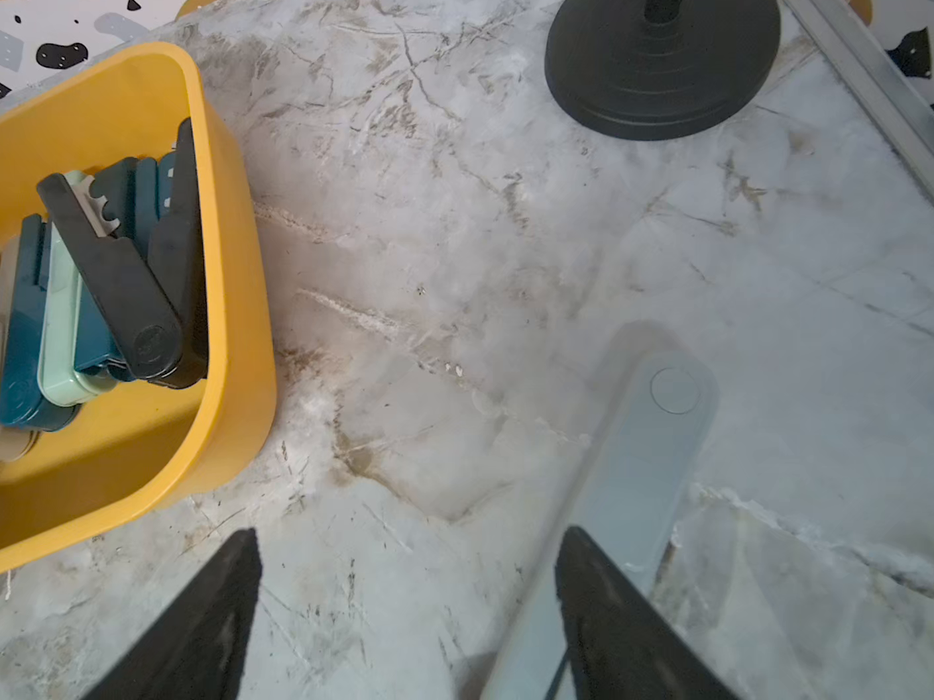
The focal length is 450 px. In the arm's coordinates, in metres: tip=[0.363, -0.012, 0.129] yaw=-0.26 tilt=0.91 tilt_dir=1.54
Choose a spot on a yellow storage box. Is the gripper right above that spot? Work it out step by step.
Yellow storage box: pixel (236, 386)
Spot straight below the gripper: (483, 532)
Gap right in the image ≈ -0.089 m
Gap up in the image ≈ 0.050 m
Image right, in the arm's axes = (cos(yaw), sin(yaw)) = (cos(-0.26), sin(-0.26)) = (0.966, -0.257)
Image up, in the arm's axes = (-sin(yaw), cos(yaw)) = (0.257, 0.966)
Move = gap right × image right + gap up × image up = -0.089 × (0.966, -0.257) + 0.050 × (0.257, 0.966) = (-0.073, 0.071) m
New position = tip + move = (0.363, -0.012) + (-0.073, 0.071) = (0.290, 0.059) m
Distance to move = √((-0.073)² + 0.071²) = 0.102 m
Lined up (within 0.02 m)? 0.102 ≥ 0.02, so no
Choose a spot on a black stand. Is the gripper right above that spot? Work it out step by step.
Black stand: pixel (663, 42)
Spot straight below the gripper: (483, 532)
Gap right in the image ≈ 0.108 m
Gap up in the image ≈ 0.216 m
Image right, in the arm's axes = (cos(yaw), sin(yaw)) = (cos(-0.26), sin(-0.26)) = (0.966, -0.257)
Image up, in the arm's axes = (-sin(yaw), cos(yaw)) = (0.257, 0.966)
Move = gap right × image right + gap up × image up = 0.108 × (0.966, -0.257) + 0.216 × (0.257, 0.966) = (0.160, 0.181) m
New position = tip + move = (0.363, -0.012) + (0.160, 0.181) = (0.523, 0.169) m
Distance to move = √(0.160² + 0.181²) = 0.242 m
Lined up (within 0.02 m)? 0.242 ≥ 0.02, so no
